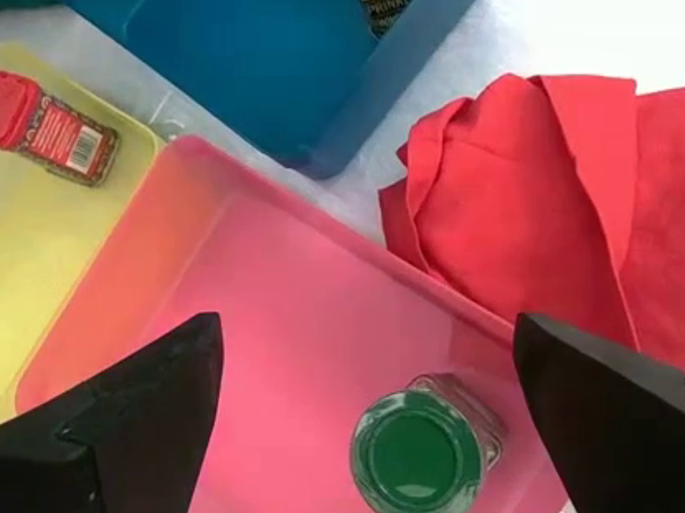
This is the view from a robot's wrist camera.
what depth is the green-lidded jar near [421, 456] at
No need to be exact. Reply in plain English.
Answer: I'd estimate 18 cm.
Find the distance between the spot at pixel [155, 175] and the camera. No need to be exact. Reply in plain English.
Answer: Estimated at 30 cm.
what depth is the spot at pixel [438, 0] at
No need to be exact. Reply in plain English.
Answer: It's roughly 28 cm from the lens.
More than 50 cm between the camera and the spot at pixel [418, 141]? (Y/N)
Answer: N
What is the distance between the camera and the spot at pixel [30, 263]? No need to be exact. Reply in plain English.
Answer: Maybe 40 cm.
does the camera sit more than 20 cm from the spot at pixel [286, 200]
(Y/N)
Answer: Y
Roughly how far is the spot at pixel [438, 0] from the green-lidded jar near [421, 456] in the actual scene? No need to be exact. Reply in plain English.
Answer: 23 cm
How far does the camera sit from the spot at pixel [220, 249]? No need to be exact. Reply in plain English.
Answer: 35 cm from the camera.
